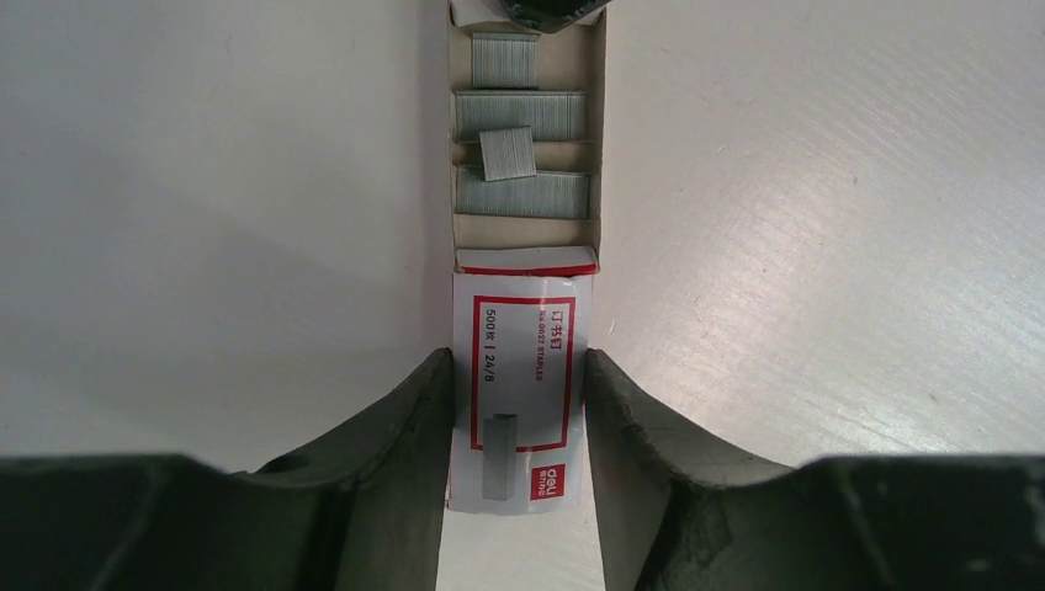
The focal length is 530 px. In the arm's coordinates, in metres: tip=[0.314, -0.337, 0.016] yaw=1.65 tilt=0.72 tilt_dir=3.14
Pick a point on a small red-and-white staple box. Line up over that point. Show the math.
Small red-and-white staple box: at (518, 383)
Spot straight below the gripper: (519, 361)
Error right in the picture: about 0.000 m
Error up in the picture: about -0.003 m
Picture right, in the arm's axes = (cos(yaw), sin(yaw)) = (cos(1.65), sin(1.65)) = (-0.079, 0.997)
Picture up, in the arm's axes = (-sin(yaw), cos(yaw)) = (-0.997, -0.079)
Move = error right * picture right + error up * picture up = 0.000 * (-0.079, 0.997) + (-0.003) * (-0.997, -0.079) = (0.003, 0.000) m
New position = tip + move = (0.314, -0.337) + (0.003, 0.000) = (0.317, -0.337) m
Distance to move = sqrt(0.003^2 + 0.000^2) = 0.003 m
Lined up already (within 0.02 m)? 0.003 < 0.02, so yes
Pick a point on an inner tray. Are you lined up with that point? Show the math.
Inner tray: at (466, 235)
Spot straight below the gripper: (519, 361)
Error right in the picture: about -0.013 m
Error up in the picture: about 0.035 m
Picture right, in the arm's axes = (cos(yaw), sin(yaw)) = (cos(1.65), sin(1.65)) = (-0.079, 0.997)
Picture up, in the arm's axes = (-sin(yaw), cos(yaw)) = (-0.997, -0.079)
Move = error right * picture right + error up * picture up = -0.013 * (-0.079, 0.997) + 0.035 * (-0.997, -0.079) = (-0.034, -0.016) m
New position = tip + move = (0.314, -0.337) + (-0.034, -0.016) = (0.280, -0.353) m
Distance to move = sqrt((-0.034)^2 + (-0.016)^2) = 0.038 m
Lined up (within 0.02 m)? 0.038 >= 0.02, so no
